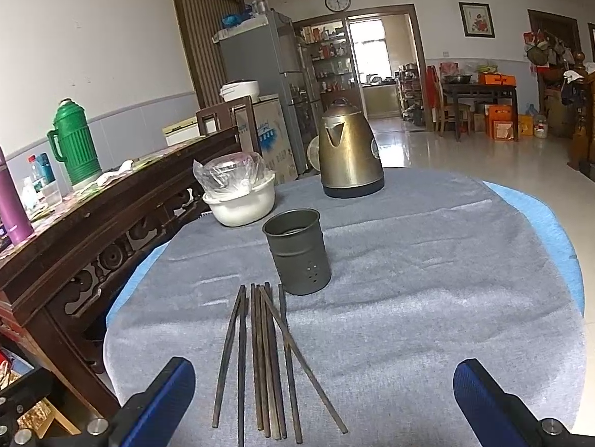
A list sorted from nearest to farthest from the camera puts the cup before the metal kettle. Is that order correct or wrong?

correct

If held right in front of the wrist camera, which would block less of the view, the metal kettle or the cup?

the cup

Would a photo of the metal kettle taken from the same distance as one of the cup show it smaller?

no

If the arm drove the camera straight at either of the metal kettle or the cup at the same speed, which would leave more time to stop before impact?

the metal kettle

